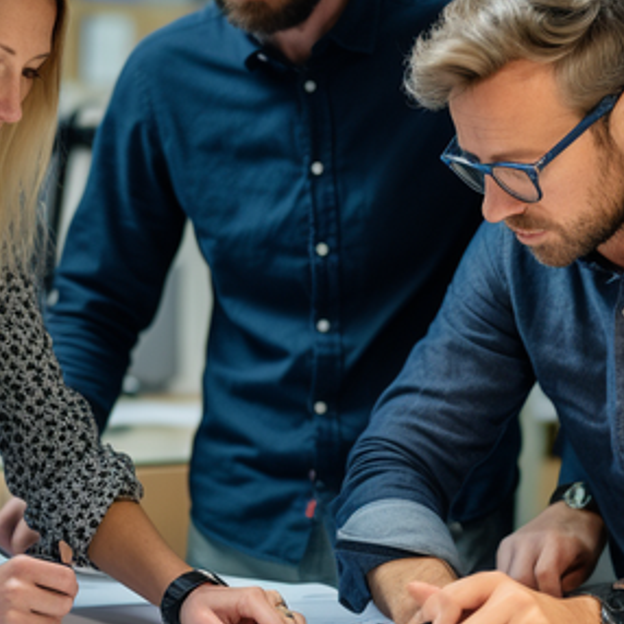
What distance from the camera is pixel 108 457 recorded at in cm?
184

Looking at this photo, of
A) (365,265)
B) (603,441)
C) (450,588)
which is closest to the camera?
(450,588)

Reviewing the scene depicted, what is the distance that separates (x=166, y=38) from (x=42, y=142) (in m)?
0.50

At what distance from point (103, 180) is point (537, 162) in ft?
2.69

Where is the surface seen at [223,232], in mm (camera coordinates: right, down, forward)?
(-117, -106, 2200)

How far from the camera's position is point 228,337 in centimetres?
225

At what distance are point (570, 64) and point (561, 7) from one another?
0.06 meters

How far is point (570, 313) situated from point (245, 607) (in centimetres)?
49

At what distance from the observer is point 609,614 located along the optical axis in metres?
1.51

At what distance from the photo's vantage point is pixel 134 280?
2273mm

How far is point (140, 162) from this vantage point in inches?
89.7

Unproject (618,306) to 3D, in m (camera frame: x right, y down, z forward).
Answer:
(0.32, -0.01, 1.72)

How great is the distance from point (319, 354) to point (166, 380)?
140cm

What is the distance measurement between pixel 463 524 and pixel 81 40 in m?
5.03

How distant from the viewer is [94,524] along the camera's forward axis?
179 cm

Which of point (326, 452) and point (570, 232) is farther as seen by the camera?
point (326, 452)

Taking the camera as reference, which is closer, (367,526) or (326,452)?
(367,526)

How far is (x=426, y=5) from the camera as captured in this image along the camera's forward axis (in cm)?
221

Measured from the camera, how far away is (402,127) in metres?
2.15

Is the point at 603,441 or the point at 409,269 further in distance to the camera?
the point at 409,269

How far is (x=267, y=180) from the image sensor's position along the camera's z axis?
7.20ft

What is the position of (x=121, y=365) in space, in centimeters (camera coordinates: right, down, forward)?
(-26, 7, 225)

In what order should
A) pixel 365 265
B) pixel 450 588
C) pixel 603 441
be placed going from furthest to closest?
pixel 365 265
pixel 603 441
pixel 450 588
